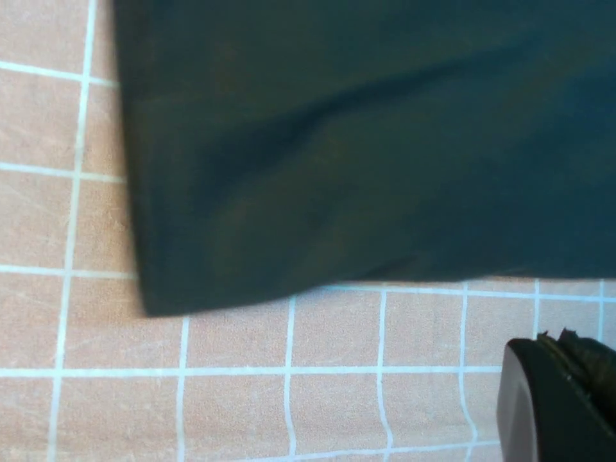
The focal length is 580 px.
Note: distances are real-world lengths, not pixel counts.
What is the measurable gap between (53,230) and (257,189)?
0.084m

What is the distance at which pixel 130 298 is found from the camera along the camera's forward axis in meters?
0.241

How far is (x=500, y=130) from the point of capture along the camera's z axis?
302 millimetres

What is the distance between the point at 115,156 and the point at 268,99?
2.79 inches

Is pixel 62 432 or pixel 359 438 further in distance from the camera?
pixel 359 438

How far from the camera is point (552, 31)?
32.2cm

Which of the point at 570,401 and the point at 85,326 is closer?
the point at 570,401

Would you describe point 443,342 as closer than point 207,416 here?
No

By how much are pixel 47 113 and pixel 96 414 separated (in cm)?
12.1

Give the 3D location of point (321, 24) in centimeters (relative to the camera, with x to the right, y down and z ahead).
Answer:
(0.6, -9.8, 27.6)

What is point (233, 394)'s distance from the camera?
25.5 centimetres

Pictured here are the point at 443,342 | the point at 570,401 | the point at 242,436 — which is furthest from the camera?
the point at 443,342

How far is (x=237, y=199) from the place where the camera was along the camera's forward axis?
25.6cm

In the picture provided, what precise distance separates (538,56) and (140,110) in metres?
0.213

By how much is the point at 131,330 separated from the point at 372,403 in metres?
0.118

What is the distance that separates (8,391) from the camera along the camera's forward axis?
0.224 meters

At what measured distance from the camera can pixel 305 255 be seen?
26.5 cm

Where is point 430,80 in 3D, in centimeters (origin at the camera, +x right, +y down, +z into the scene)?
(6.2, -7.7, 29.4)

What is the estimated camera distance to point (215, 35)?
25.8 centimetres

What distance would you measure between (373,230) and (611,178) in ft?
0.506

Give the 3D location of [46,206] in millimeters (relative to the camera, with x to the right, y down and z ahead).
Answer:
(-102, -10, 231)

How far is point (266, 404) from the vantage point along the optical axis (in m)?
0.260

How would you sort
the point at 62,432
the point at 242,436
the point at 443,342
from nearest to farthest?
the point at 62,432, the point at 242,436, the point at 443,342
